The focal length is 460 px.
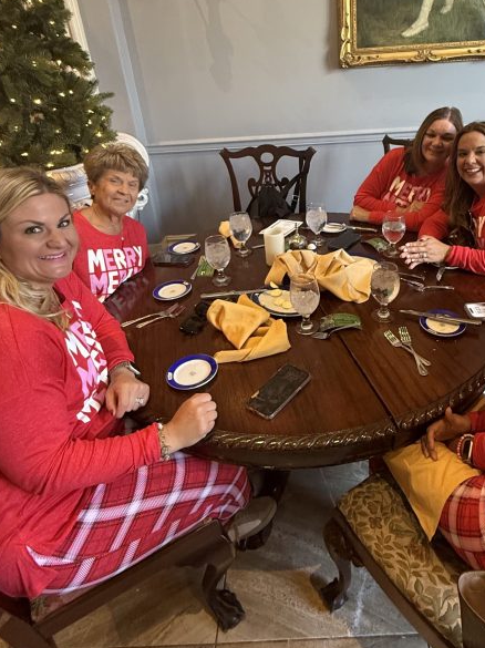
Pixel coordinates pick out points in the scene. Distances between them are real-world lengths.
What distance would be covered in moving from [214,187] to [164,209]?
0.43m

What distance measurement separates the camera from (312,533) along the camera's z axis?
185cm

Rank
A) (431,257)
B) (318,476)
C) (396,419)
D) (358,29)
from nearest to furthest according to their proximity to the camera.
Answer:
(396,419) → (431,257) → (318,476) → (358,29)

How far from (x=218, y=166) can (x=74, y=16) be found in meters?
1.26

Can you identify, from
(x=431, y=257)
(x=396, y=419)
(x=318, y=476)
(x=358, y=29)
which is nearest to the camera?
(x=396, y=419)

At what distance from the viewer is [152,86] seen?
3.04 metres

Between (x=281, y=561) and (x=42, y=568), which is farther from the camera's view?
(x=281, y=561)

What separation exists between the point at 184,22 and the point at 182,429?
273 centimetres

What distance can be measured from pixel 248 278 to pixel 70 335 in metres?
0.68

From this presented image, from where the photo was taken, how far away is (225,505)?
4.66 ft

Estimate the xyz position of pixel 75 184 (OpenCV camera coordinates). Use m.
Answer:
(-0.94, -0.83, 2.73)

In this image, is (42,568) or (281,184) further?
(281,184)

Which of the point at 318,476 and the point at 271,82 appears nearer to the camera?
the point at 318,476

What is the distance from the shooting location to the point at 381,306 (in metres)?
1.47

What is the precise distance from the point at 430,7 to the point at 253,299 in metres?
2.40

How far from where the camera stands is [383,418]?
1.10 m

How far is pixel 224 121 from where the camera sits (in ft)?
10.2

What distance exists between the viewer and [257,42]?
278 centimetres

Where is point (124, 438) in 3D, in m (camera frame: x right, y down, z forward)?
(-0.26, 0.25, 1.19)

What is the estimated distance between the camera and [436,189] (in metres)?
2.04

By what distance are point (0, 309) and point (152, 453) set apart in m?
0.46

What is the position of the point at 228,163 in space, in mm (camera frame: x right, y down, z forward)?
(-79, -1016, 2797)

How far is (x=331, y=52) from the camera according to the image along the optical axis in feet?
9.06
